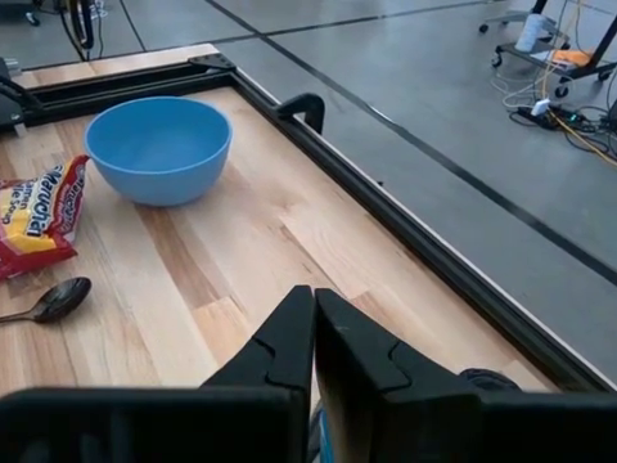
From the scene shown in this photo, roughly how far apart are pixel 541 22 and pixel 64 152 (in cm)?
369.6

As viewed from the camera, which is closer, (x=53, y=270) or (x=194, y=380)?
(x=194, y=380)

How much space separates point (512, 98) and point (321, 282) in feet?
9.972

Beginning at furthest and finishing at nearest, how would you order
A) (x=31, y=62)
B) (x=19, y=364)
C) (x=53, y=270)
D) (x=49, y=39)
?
(x=49, y=39) > (x=31, y=62) > (x=53, y=270) > (x=19, y=364)

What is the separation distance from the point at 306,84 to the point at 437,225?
4.697 ft

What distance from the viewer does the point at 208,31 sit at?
3286 mm

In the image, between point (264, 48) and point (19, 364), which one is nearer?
point (19, 364)

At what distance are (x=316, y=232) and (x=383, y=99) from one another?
2.478 metres

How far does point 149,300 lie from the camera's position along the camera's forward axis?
1.185 feet

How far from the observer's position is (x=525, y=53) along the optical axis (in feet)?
10.689

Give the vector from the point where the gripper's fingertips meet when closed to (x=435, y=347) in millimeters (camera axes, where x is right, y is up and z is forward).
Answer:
(105, -79, 254)

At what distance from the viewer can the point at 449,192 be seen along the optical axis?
81.90 inches

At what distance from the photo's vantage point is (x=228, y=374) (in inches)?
2.41

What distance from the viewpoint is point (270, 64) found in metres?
2.950

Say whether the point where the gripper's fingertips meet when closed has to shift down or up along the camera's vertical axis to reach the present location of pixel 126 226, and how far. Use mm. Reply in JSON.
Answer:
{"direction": "up", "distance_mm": 24}

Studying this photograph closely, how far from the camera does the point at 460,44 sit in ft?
11.814

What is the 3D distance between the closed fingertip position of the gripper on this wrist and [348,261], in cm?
31.6

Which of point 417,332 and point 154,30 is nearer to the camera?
point 417,332

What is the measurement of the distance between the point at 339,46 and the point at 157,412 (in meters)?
3.597

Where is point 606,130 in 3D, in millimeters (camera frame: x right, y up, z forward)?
(1819, 619, 2709)

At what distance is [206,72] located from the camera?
0.662 metres

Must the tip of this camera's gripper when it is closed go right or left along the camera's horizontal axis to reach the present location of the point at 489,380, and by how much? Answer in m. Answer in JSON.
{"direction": "right", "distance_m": 0.093}

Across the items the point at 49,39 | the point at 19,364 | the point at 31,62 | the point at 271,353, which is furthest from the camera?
the point at 49,39

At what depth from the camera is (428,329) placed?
37.7 centimetres

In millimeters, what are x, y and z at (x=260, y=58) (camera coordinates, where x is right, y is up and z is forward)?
(-351, 1246, 3005)

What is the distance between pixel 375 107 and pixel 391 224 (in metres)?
2.338

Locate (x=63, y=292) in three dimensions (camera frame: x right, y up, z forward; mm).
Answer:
(-203, -51, 330)
